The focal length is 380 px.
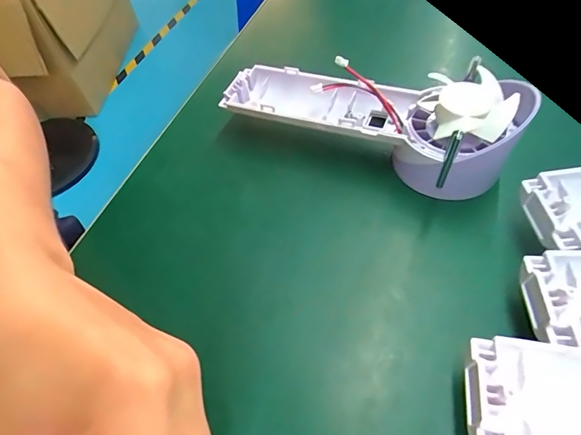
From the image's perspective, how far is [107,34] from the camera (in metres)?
1.397

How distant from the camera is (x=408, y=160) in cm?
21.2

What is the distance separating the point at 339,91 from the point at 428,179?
81 mm

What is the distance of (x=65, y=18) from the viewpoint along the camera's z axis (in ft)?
4.154

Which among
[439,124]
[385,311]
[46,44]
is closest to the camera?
[385,311]

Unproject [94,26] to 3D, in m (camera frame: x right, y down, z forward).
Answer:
(-0.703, -0.686, 1.364)

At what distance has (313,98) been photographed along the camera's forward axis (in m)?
0.239

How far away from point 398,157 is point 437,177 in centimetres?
2.4

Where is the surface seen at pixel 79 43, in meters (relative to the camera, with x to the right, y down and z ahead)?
(-0.731, -0.603, 1.315)

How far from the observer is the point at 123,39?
1453 mm

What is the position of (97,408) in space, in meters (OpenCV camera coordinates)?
(-0.054, 0.053, 0.106)

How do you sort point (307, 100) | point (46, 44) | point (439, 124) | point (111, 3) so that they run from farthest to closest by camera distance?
point (111, 3), point (46, 44), point (307, 100), point (439, 124)

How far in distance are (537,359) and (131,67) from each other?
1760mm

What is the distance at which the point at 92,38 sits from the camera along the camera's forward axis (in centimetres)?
136.5

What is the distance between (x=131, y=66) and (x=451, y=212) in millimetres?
1675

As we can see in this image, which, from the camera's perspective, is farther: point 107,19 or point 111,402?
point 107,19

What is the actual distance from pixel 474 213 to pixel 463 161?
40mm

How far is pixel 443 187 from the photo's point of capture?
21.3 centimetres

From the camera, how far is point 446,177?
0.673 feet

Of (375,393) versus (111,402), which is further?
(375,393)

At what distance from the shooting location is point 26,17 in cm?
106.9

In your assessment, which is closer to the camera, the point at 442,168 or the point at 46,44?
the point at 442,168

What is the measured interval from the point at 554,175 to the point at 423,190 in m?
0.064
